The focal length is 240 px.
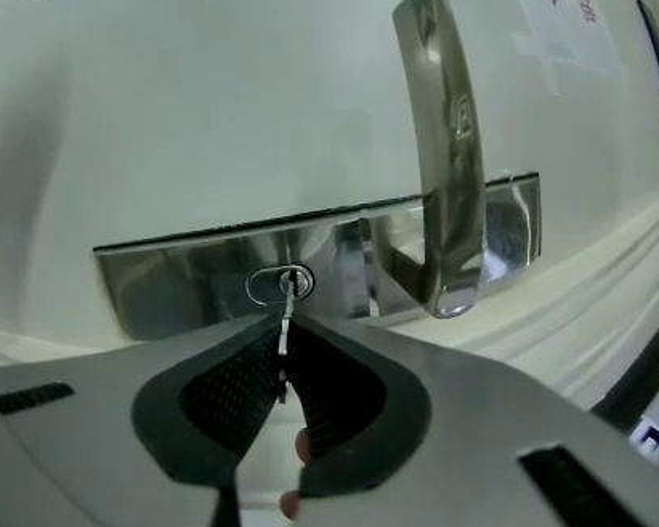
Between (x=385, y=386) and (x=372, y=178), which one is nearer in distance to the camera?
(x=385, y=386)

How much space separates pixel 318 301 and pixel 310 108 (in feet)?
0.390

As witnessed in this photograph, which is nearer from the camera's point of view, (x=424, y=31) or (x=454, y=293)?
(x=424, y=31)

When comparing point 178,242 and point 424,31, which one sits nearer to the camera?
point 424,31

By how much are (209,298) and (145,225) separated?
65 mm

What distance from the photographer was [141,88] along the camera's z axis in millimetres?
97

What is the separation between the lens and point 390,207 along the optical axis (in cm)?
14.8

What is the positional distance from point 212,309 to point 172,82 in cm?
14.9

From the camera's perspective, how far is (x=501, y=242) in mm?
174

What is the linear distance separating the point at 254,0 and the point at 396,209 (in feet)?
0.539

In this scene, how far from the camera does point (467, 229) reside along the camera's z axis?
88 mm

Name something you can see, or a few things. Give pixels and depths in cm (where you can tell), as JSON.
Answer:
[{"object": "steel lock plate", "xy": [175, 273], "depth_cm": 13.5}, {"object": "lever handle", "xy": [446, 167], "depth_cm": 8.4}, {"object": "round keyhole", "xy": [281, 285], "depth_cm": 14.6}, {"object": "small metal key", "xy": [284, 321]}]

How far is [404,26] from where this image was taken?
67 millimetres

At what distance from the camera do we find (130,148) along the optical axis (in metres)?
0.110

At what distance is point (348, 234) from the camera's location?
143 mm

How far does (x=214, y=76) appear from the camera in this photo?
105 mm

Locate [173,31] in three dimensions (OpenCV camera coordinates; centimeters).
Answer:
(-9.6, -14.3, 8.7)

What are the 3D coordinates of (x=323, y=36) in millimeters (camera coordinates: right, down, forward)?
(2, -137, 107)
